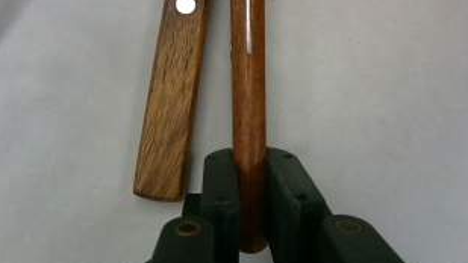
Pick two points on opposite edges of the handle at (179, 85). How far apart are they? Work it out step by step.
Actual span ~ 1.5 cm
Edges: (150, 81), (197, 88)
Span in the image = sqrt((197 - 150)**2 + (88 - 81)**2) = 48 px
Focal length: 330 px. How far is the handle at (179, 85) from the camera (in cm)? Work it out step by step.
Distance from the camera = focal length * actual span / span in the image = 330 * 1.5 / 48 = 10.3 cm
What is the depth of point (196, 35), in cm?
10.2
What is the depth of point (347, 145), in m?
0.11
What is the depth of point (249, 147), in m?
0.09
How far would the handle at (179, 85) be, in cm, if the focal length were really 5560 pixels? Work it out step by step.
Distance from the camera = focal length * actual span / span in the image = 5560 * 1.5 / 48 = 173.8 cm
